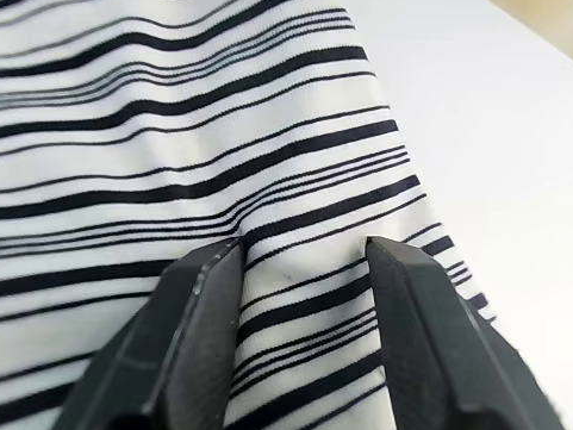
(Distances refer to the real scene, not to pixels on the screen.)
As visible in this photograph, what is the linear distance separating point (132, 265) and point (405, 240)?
0.079 meters

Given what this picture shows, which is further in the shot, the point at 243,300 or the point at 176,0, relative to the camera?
the point at 176,0

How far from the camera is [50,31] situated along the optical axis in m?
0.119

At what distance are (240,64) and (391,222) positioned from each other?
71 mm

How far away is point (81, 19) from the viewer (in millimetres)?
122

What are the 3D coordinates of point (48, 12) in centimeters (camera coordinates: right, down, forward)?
(-7.5, -6.4, 12.0)

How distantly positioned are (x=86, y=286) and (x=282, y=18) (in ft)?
0.336

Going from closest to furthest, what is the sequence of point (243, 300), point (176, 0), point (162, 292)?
1. point (162, 292)
2. point (243, 300)
3. point (176, 0)

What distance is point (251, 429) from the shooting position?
0.264 feet

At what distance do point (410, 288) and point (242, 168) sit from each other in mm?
66

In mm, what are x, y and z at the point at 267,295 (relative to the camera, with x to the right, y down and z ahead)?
(-5, 21, 94)

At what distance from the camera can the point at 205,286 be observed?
0.068 m

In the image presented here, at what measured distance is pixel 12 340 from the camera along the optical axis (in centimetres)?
7.9

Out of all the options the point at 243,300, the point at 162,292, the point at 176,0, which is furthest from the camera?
the point at 176,0

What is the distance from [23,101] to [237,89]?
2.42 inches

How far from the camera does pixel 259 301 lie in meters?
0.093

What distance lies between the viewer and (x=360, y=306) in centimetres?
9.7

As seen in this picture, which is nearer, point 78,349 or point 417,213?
point 78,349

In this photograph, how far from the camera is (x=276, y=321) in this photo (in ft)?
0.302

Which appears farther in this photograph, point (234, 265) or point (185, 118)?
point (185, 118)

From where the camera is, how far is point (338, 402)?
0.281 feet

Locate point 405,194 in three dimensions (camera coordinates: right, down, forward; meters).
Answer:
(0.038, -0.006, 0.115)
